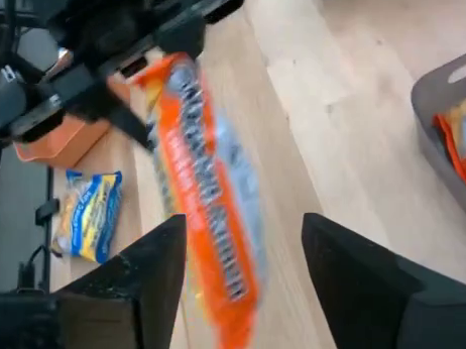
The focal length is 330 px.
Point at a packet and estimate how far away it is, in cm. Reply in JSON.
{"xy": [84, 233], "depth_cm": 46.0}
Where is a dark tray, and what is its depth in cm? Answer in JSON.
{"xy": [438, 94], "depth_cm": 28.7}
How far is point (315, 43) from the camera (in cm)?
42.7
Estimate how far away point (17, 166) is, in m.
2.265
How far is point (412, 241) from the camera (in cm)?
30.0
